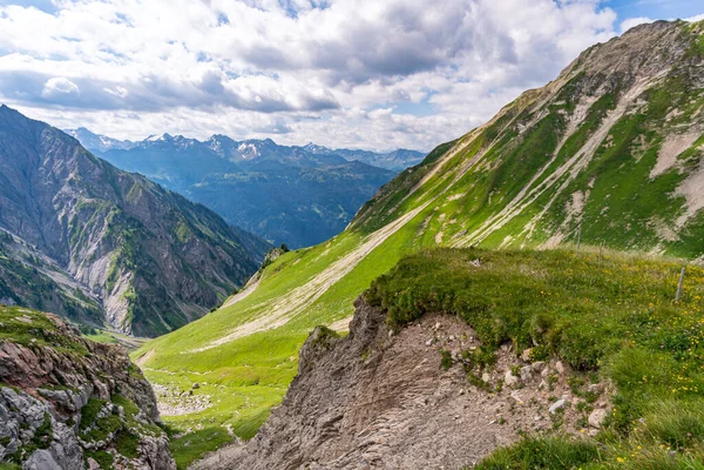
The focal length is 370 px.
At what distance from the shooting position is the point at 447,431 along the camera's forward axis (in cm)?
1388

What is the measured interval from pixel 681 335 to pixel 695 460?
25.5 ft

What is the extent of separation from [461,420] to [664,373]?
668cm

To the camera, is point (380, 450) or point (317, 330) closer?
point (380, 450)

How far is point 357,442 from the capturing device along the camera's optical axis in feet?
58.9

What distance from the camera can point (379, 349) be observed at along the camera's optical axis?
21.3m

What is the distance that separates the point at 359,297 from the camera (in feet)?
90.6

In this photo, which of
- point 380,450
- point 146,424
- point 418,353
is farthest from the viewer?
point 146,424

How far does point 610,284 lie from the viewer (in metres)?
18.8

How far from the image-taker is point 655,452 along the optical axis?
22.6 ft

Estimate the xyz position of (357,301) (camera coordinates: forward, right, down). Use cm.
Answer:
(2778, 40, 501)

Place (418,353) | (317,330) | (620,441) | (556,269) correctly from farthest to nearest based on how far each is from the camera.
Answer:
(317,330) > (556,269) > (418,353) > (620,441)

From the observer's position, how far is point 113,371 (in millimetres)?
50531

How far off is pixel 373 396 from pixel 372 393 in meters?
0.23

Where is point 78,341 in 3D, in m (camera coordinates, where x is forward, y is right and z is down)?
(48.00, -35.78, 13.87)

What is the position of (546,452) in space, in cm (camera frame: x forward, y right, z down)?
(909, 481, 539)

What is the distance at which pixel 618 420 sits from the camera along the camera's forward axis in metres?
10.5

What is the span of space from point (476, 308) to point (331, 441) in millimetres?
11606

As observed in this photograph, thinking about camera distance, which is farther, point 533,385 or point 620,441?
point 533,385

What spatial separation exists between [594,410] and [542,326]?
13.2 ft

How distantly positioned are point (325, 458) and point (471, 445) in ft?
36.4

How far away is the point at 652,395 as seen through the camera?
10.4 m

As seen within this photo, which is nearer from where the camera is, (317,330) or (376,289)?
(376,289)
